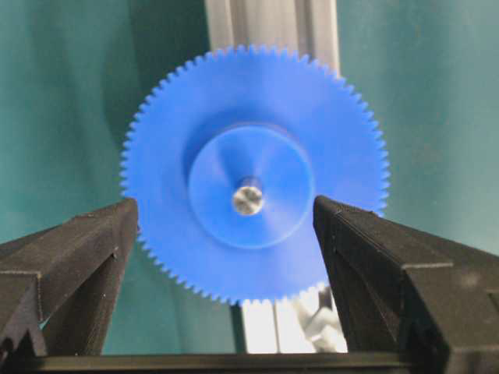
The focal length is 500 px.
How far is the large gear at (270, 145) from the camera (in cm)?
23.6
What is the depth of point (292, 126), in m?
0.218
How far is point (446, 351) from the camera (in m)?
0.079
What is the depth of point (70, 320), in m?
0.130
